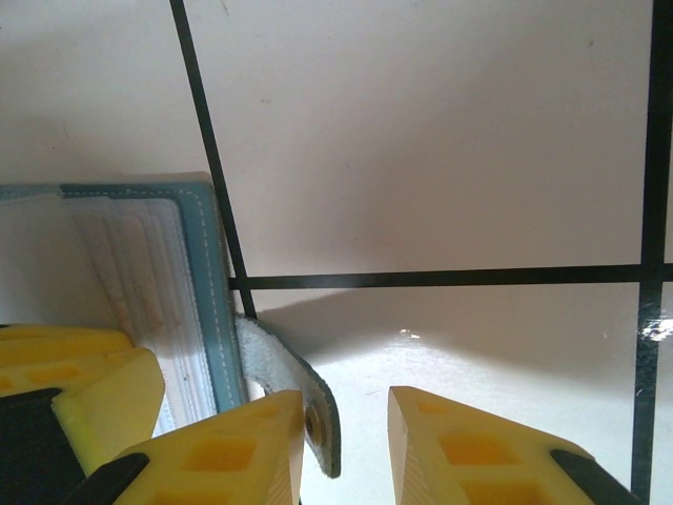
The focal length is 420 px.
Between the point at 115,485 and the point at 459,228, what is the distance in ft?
0.262

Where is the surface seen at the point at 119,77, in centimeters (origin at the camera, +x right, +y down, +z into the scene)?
(-6.0, -5.0, 11.5)

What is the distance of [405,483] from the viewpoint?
73mm

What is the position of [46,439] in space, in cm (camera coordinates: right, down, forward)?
(-5.6, 3.6, 8.0)

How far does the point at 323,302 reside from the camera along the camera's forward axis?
0.115 meters

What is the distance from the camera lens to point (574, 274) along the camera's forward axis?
0.090 metres

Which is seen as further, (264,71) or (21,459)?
(264,71)

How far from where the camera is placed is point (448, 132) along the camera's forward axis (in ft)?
0.294

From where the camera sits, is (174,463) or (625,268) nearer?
(174,463)

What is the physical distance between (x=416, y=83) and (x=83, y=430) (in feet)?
0.331

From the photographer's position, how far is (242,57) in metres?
0.100

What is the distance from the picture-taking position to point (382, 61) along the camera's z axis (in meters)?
0.090

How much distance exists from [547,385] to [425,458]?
0.054m

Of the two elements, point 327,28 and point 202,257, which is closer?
point 327,28

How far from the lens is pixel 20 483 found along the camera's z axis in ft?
0.252

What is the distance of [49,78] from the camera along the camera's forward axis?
123 mm

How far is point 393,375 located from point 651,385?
59 mm
